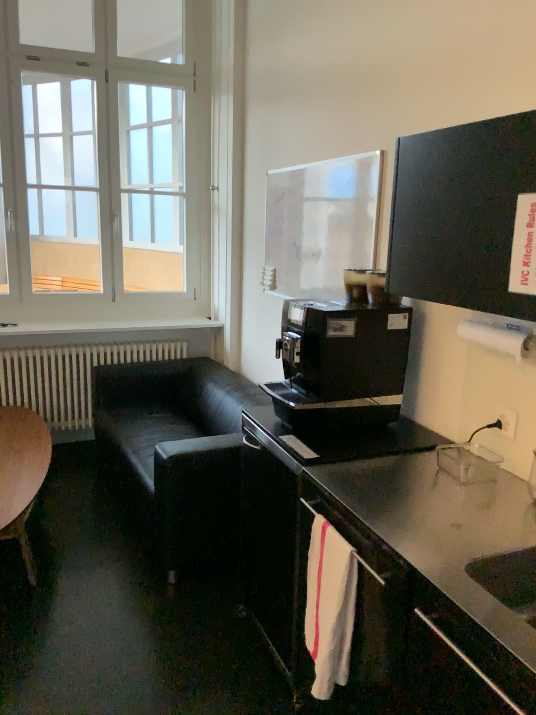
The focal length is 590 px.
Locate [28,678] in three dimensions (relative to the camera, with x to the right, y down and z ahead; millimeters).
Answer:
(-851, 1171, 2094)

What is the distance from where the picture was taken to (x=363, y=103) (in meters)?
2.47

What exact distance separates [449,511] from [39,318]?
3422mm

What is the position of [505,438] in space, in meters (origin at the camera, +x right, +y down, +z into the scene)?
(0.74, 0.27, 1.82)

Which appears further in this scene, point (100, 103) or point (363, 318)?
point (100, 103)

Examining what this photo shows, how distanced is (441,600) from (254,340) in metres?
2.75

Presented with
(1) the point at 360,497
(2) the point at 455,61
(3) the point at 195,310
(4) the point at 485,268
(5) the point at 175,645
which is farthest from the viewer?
(3) the point at 195,310

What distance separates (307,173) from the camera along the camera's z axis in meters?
2.98

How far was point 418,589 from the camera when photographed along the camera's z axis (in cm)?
129

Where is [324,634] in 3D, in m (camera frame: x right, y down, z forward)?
(0.16, 0.80, 1.65)

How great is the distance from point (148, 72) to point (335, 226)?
92.6 inches

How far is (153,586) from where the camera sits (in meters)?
2.66

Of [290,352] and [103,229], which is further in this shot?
[103,229]

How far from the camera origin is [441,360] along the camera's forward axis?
2088mm

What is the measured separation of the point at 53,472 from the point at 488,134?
3.31 m

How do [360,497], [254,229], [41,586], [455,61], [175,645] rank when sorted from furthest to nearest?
1. [254,229]
2. [41,586]
3. [175,645]
4. [455,61]
5. [360,497]

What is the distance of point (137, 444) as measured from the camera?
10.7 ft

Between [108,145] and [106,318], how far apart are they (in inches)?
47.8

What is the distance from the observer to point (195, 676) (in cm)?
215

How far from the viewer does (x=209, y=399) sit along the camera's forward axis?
349 cm

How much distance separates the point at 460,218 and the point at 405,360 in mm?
824

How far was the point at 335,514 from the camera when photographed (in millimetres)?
1567

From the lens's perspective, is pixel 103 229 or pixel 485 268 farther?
pixel 103 229
